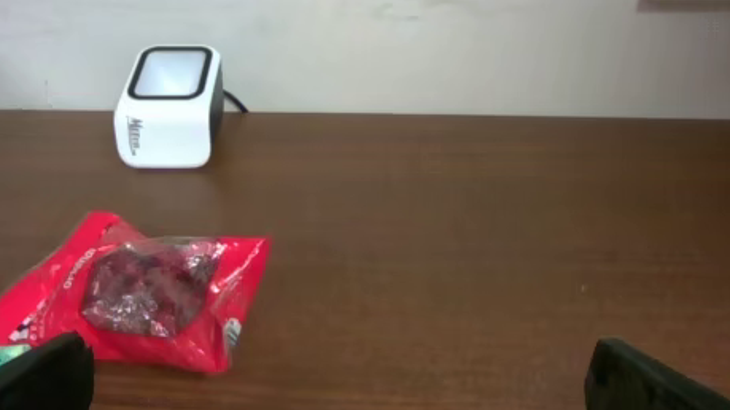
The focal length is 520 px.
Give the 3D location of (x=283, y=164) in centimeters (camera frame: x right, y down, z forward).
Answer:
(-8.1, -4.1, 50.9)

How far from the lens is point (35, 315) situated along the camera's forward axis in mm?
308

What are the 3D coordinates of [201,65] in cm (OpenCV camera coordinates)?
(-16.8, -14.2, 51.1)

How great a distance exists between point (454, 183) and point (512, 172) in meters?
0.066

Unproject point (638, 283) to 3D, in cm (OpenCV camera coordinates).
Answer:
(19.4, 5.5, 38.0)

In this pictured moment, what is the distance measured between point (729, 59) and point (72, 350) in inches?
28.21

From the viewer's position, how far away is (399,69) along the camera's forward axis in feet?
1.944

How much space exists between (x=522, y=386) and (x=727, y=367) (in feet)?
0.416

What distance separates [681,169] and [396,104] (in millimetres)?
305

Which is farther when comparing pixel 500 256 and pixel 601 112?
pixel 601 112

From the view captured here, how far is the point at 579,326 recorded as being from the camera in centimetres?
34.2

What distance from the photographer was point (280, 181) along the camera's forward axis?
0.482 metres

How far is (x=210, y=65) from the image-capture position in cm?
51.0

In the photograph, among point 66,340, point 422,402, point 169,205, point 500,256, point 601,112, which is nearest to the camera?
point 66,340

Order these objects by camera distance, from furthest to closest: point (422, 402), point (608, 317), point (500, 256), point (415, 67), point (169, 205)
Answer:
1. point (415, 67)
2. point (169, 205)
3. point (500, 256)
4. point (608, 317)
5. point (422, 402)

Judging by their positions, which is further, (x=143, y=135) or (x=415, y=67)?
(x=415, y=67)

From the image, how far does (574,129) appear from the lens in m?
0.604

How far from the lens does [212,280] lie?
12.05 inches

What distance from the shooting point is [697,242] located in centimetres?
42.7

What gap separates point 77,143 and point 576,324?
0.501 m

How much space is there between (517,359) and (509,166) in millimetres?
250

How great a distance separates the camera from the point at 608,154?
1.807 feet

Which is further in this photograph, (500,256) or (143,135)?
(143,135)
